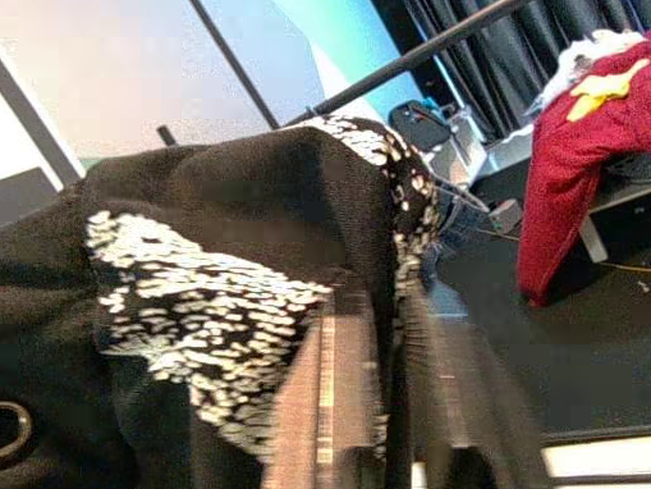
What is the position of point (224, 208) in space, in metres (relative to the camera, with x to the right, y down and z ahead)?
(-0.021, -0.007, 0.107)

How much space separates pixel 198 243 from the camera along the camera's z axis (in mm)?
102

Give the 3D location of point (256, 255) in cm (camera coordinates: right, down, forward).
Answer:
(-1.3, 0.2, 10.1)

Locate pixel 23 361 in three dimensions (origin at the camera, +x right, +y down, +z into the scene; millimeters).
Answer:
(-60, 23, 107)

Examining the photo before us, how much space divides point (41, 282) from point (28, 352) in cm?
1.4

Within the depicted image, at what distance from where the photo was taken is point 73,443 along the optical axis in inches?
4.30

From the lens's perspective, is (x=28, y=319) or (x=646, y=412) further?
(x=646, y=412)

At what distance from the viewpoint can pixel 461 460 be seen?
0.065 m

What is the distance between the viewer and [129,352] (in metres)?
0.104

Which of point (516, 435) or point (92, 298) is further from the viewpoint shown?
point (92, 298)

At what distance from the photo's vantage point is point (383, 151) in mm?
120

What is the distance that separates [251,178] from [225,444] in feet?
0.166

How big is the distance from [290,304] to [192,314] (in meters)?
0.019

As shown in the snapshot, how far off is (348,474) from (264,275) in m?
0.043

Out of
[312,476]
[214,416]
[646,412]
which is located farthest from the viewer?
[646,412]

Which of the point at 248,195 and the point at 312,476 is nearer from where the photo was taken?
the point at 312,476

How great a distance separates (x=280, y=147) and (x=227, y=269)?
32mm

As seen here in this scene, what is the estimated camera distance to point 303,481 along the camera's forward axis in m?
0.063

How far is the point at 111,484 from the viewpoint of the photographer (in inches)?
4.41

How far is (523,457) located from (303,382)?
0.031 meters

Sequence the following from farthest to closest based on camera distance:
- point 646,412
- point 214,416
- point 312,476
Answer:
point 646,412, point 214,416, point 312,476

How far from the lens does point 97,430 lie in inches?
4.34

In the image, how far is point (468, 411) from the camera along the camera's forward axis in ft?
0.228
